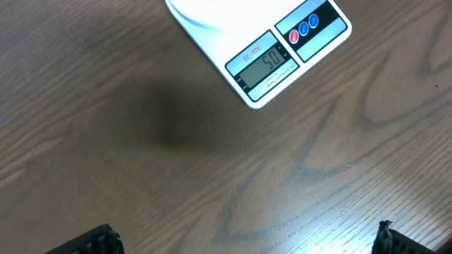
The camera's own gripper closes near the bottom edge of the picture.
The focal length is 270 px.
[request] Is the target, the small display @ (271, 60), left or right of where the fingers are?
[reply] Right.
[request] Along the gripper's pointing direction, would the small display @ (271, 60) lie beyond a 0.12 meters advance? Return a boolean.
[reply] True
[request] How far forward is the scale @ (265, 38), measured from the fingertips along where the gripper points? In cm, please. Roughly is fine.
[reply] Approx. 26 centimeters.
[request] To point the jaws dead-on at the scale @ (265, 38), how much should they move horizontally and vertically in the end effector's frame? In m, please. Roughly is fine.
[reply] Right: 0.02 meters; up: 0.05 meters.
